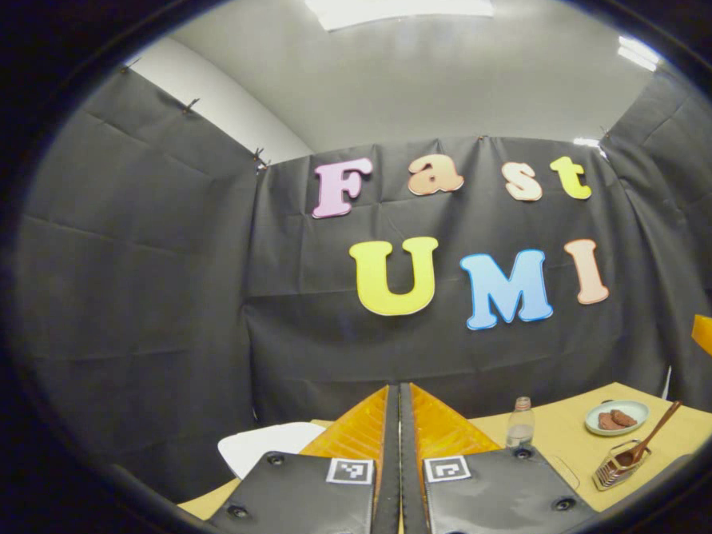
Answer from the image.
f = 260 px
small bottle position in the image	519,423
depth at the desk located at 562,439	35.1 cm
